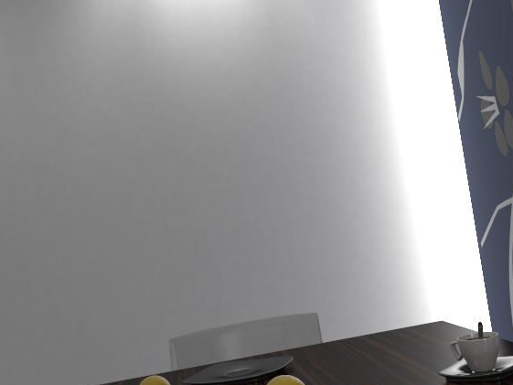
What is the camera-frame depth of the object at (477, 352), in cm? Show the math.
Opposite edges: (450, 347), (499, 347)
True size parallel to the image plane ≈ 9.5 cm
Size in pixels = 499 - 450 = 49 px
Focal length ≈ 810 px
Depth = focal length * true size / size in pixels = 810 * 9.5 / 49 = 157.0 cm
